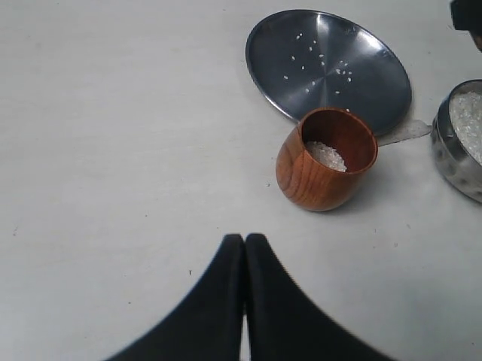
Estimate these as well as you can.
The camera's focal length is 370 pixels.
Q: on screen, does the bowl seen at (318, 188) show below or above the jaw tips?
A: above
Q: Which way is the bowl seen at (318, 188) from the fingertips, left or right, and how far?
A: 6 cm right
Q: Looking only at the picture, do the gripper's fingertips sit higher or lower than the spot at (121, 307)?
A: higher
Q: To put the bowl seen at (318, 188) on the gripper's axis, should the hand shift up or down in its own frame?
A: down
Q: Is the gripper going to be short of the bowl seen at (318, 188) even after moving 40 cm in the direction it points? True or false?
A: false
